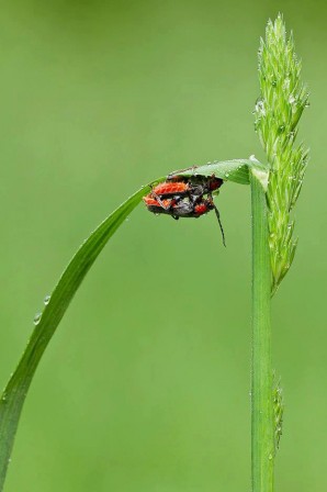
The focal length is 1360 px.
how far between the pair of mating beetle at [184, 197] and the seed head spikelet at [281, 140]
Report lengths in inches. 1.5 inches
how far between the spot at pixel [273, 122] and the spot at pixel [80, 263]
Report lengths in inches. 1.8 inches
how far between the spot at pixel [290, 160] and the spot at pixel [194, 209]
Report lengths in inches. 1.6 inches
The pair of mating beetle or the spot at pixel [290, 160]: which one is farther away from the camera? The pair of mating beetle
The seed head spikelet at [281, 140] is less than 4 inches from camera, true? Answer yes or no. No
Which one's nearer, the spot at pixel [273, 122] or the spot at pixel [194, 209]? The spot at pixel [273, 122]
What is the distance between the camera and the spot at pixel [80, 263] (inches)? 9.8 inches
